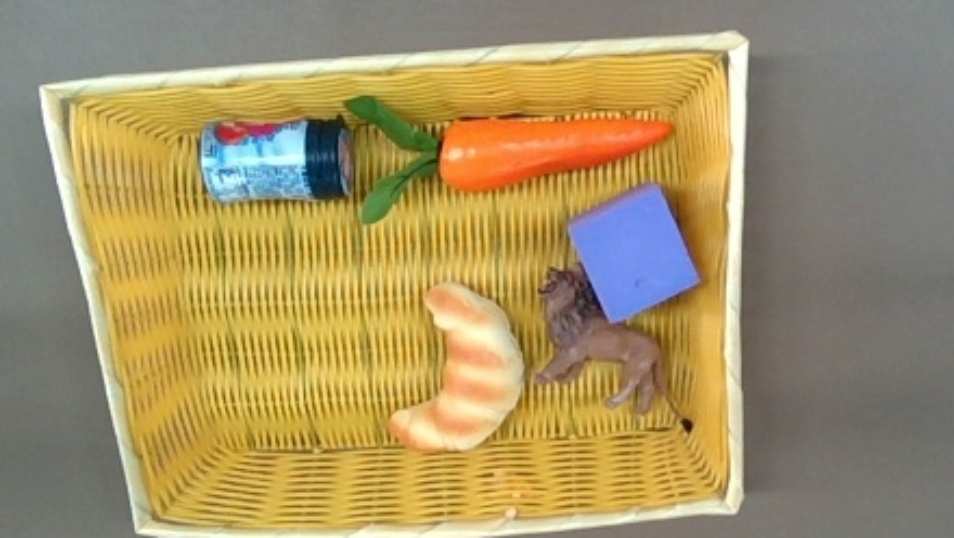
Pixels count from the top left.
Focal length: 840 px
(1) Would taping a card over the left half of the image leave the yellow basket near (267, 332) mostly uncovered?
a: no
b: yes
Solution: a
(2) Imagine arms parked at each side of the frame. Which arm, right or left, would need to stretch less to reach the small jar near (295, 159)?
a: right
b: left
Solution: b
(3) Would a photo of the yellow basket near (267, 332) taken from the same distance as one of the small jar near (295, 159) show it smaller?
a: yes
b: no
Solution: b
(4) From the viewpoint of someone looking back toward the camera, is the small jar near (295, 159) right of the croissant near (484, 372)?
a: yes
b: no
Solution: a
